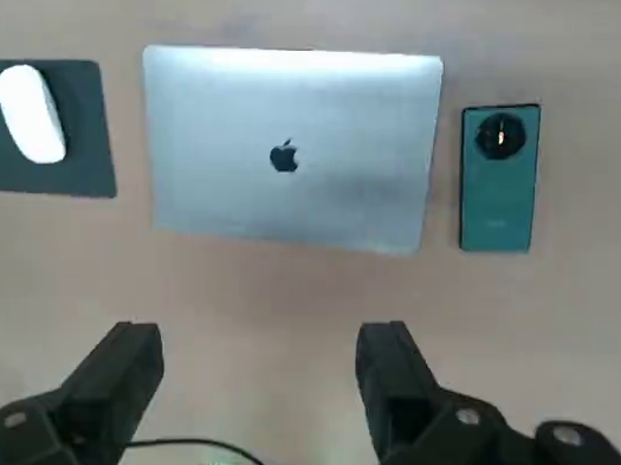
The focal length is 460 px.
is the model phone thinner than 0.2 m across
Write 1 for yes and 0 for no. 1
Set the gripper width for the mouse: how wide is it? roughly 0.061 m
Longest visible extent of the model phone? roughly 0.155 m
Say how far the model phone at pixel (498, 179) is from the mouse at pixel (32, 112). roughly 0.508 m
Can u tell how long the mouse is roughly 0.114 m
